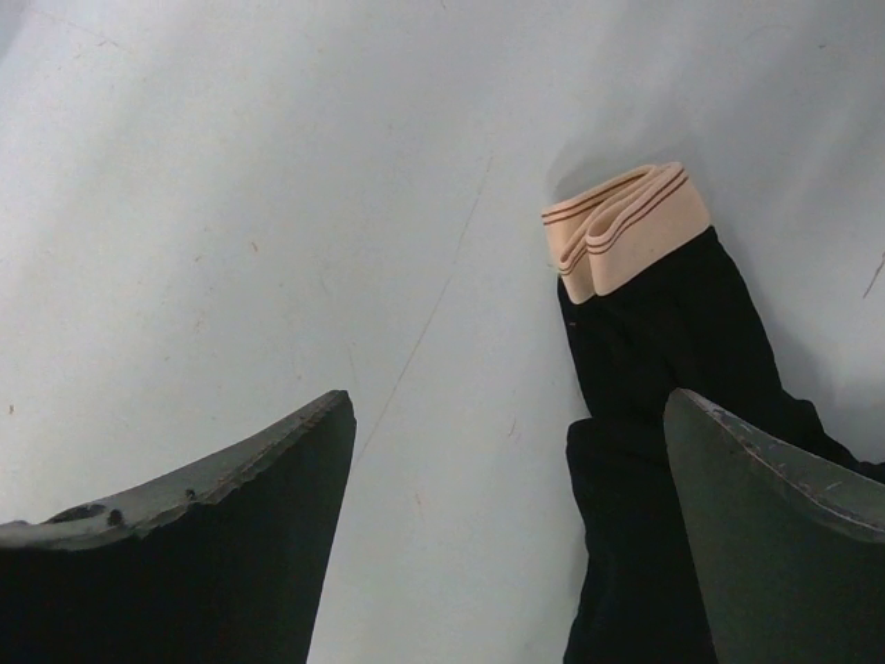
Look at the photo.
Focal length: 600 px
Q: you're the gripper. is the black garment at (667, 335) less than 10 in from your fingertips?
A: yes
